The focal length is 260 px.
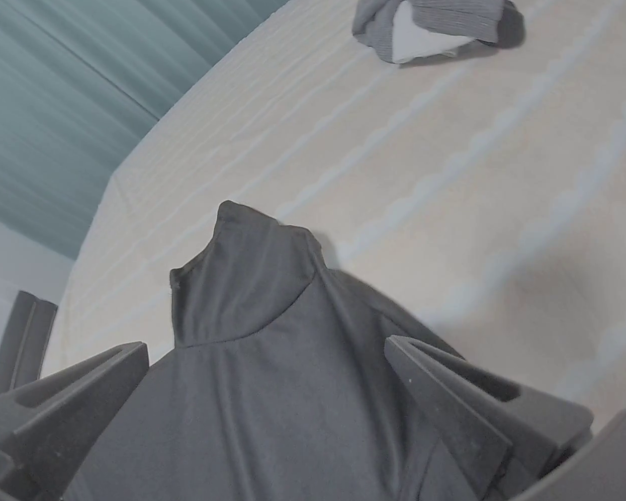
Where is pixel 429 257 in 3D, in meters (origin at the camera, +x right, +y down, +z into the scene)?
(0.078, 0.006, 0.172)

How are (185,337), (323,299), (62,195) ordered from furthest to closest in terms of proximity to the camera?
(62,195) > (185,337) > (323,299)

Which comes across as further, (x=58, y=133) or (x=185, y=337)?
(x=58, y=133)

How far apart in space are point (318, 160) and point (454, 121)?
136 millimetres

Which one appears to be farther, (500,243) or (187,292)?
(187,292)

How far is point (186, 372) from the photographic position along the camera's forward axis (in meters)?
0.218

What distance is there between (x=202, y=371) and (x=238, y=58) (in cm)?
86.1

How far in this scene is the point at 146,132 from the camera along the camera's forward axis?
118.5 centimetres

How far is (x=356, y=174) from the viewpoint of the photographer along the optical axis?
232 millimetres

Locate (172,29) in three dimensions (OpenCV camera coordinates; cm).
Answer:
(-63.0, -104.5, 84.4)

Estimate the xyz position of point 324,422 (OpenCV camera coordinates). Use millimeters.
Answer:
(11, 110, 155)

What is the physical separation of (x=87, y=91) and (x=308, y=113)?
4.772 feet

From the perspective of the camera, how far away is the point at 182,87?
3.540ft

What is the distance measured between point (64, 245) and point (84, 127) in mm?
1200

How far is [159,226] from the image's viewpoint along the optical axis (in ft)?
1.333

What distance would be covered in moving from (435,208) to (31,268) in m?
2.596

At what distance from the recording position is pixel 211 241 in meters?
0.293

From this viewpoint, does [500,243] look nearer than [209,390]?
Yes

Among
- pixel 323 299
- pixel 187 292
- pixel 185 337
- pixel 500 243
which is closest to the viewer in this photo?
pixel 500 243

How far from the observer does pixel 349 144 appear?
25.1cm

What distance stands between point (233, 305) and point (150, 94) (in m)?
1.409

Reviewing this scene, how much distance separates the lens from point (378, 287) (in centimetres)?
18.2

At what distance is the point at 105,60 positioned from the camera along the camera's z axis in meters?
0.813
